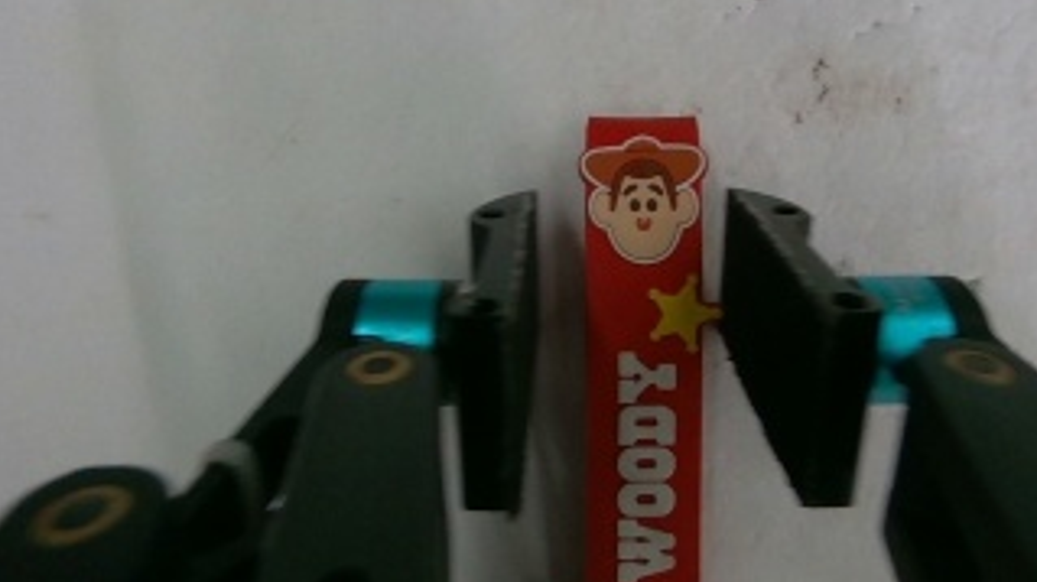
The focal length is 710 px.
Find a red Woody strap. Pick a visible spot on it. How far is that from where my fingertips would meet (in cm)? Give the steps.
Where the fingertips would meet: pixel (614, 264), depth ≈ 11.2 cm
Red Woody strap: pixel (642, 164), depth ≈ 9.9 cm
Forward = object depth − fingertip depth = 9.9 − 11.2 = -1.3 cm
Right of the fingertips ≈ 0.3 cm
Down from the fingertips ≈ -1.5 cm
Straight-line distance = √(forward² + right² + down²) = √((-1.3)² + 0.3² + (-1.5)²) = 2.0 cm
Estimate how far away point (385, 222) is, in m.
0.114
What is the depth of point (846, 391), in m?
0.068
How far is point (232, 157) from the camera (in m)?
0.117
